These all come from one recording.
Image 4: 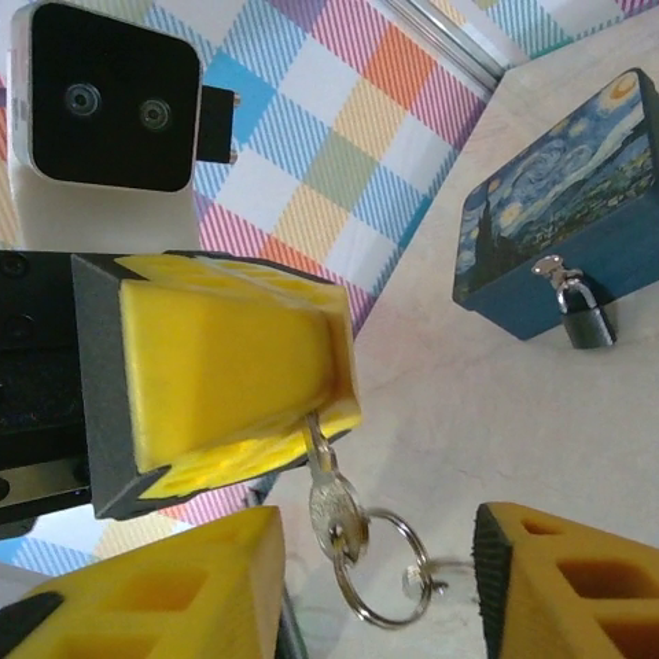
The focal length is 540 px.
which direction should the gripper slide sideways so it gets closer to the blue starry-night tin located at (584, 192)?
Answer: right
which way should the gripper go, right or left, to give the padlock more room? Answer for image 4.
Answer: left
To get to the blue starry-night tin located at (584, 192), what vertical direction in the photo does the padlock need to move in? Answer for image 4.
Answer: up
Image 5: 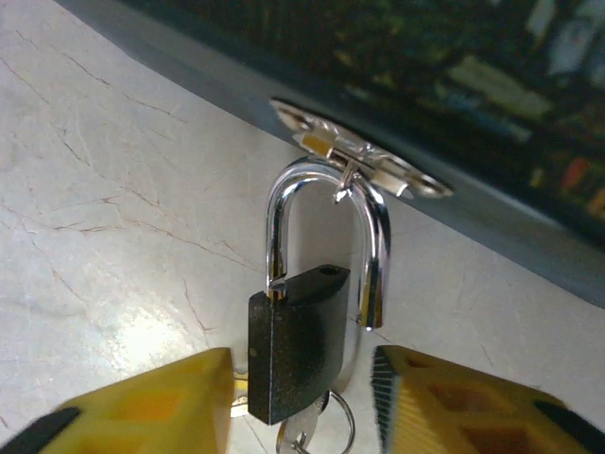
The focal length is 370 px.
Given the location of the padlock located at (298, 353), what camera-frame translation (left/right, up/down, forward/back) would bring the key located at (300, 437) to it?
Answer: left by 0.001 m, up by 0.031 m, back by 0.018 m
